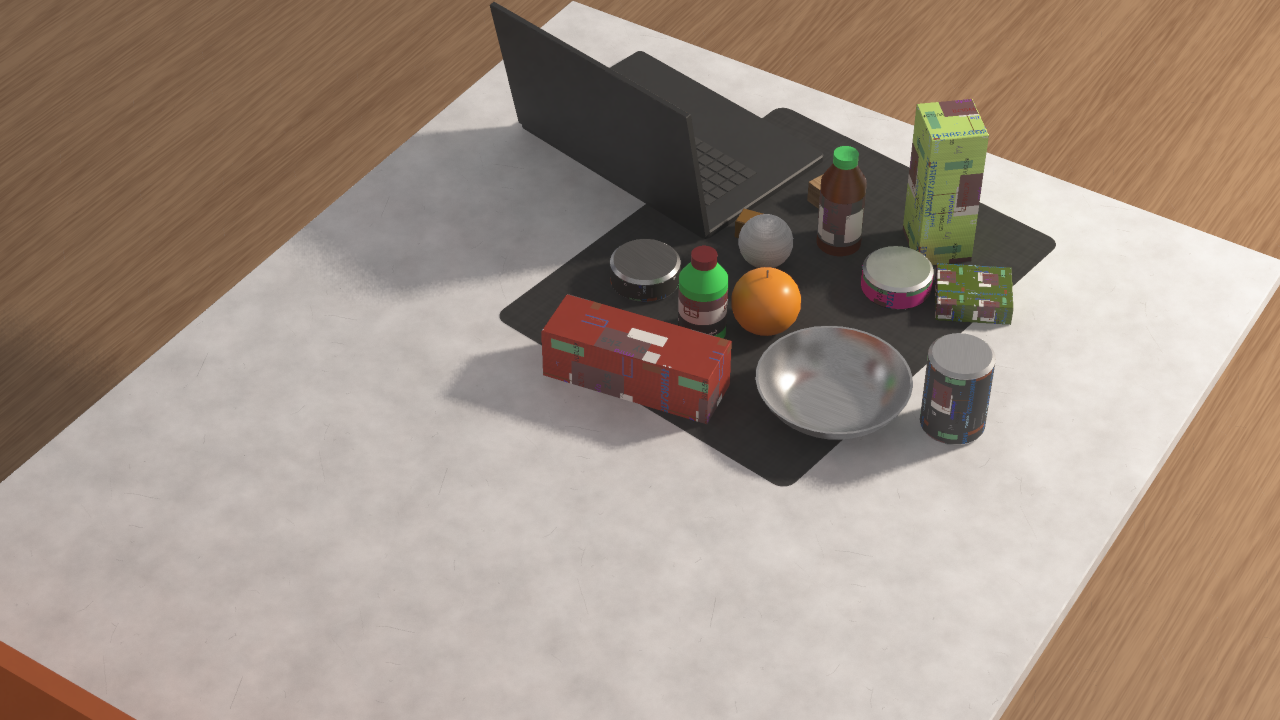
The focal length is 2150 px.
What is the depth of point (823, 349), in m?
2.49
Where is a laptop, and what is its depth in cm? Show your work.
Pixel: (648, 128)
Opposite edges: (500, 47), (767, 197)
Apparent size = √((767 - 500)² + (197 - 47)²) = 306 px
Actual size ≈ 38.8 cm
Distance = focal length · actual size / apparent size = 2150 · 38.8 / 306 = 272.6 cm
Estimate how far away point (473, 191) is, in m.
2.75
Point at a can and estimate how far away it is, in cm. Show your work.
Pixel: (957, 388)
Opposite edges: (948, 444), (965, 334)
Apparent size = √((965 - 948)² + (444 - 334)²) = 111 px
Actual size ≈ 12.5 cm
Distance = focal length · actual size / apparent size = 2150 · 12.5 / 111 = 242.1 cm
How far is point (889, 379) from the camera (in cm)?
246.0
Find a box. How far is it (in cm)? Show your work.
Pixel: (636, 358)
Opposite edges: (541, 331), (728, 385)
Apparent size = √((728 - 541)² + (385 - 331)²) = 195 px
Actual size ≈ 22.2 cm
Distance = focal length · actual size / apparent size = 2150 · 22.2 / 195 = 244.8 cm
